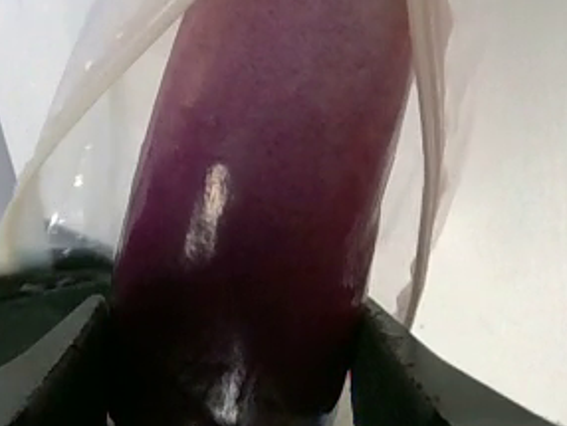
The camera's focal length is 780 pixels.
farther object (the spot at 359,377 | the spot at 226,137) ... The spot at 359,377.
the spot at 316,375 observed depth ... 12.5 centimeters.
the spot at 502,371 camera distance ... 38.0 centimeters.
spatial distance the spot at 153,211 to the spot at 349,26 ... 4.1 centimeters.
measured depth of the spot at 145,246 ... 12.2 centimeters.
